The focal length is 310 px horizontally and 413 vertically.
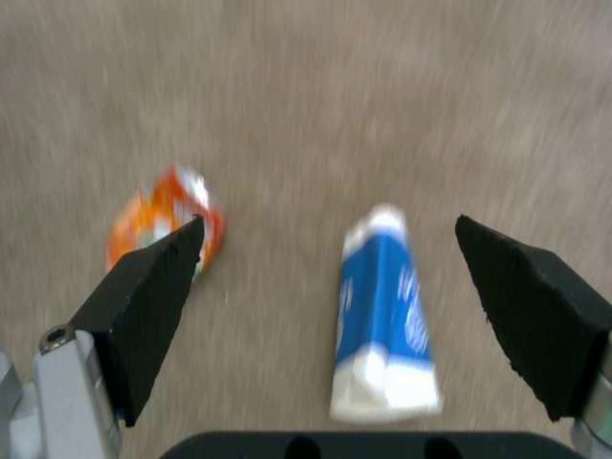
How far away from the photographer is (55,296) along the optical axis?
30.6 cm

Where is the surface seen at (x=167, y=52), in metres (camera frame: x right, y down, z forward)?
(-0.189, -0.180, 0.421)

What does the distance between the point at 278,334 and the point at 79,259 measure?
21.8 centimetres

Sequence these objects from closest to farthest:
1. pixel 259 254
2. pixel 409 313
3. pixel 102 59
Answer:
pixel 409 313 → pixel 259 254 → pixel 102 59

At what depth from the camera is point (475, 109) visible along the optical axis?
375 mm

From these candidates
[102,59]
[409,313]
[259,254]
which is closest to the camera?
[409,313]

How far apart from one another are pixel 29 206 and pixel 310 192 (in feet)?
1.024

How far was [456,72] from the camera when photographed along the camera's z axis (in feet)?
1.298

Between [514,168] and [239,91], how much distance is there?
1.086 ft

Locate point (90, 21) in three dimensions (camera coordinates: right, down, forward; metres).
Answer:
(-0.312, -0.224, 0.445)

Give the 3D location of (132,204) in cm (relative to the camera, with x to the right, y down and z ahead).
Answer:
(-19.2, -1.9, 34.0)

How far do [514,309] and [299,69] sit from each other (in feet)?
1.191

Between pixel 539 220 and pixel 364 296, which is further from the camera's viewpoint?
pixel 539 220

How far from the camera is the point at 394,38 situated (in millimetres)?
421

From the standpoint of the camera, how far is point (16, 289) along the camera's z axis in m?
0.310

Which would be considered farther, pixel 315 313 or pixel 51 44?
pixel 51 44

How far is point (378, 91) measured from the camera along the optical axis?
1.273 ft

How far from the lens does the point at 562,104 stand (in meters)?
0.374

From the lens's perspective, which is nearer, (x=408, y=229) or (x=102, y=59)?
(x=408, y=229)

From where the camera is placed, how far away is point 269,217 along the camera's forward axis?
33.1 cm

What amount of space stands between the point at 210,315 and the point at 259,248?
2.67 inches

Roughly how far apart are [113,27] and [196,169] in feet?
0.781

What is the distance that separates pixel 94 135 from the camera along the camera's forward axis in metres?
0.375
